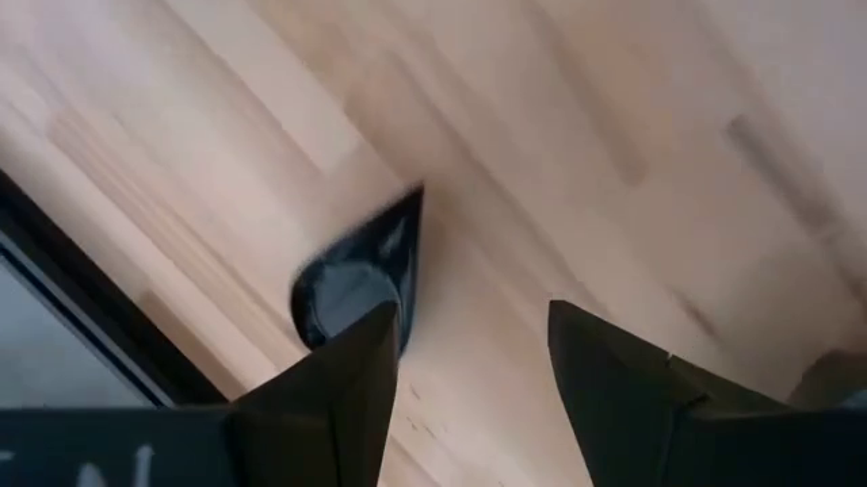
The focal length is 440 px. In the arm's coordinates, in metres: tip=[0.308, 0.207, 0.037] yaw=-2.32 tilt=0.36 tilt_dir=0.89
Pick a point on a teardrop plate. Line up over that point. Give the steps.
Teardrop plate: pixel (355, 276)
Spot straight below the gripper: (515, 257)
Offset right in the picture: about -0.055 m
Offset up in the picture: about -0.010 m
Picture right, in the arm's axes = (cos(yaw), sin(yaw)) = (cos(-2.32), sin(-2.32)) = (-0.681, -0.732)
Picture up, in the arm's axes = (-sin(yaw), cos(yaw)) = (0.732, -0.681)
Move = offset right * picture right + offset up * picture up = -0.055 * (-0.681, -0.732) + (-0.010) * (0.732, -0.681) = (0.030, 0.047) m
Goal = tip + move = (0.308, 0.207) + (0.030, 0.047) = (0.338, 0.254) m
Distance to move = sqrt(0.030^2 + 0.047^2) = 0.056 m
Already lined up (within 0.02 m)? 0.056 >= 0.02, so no
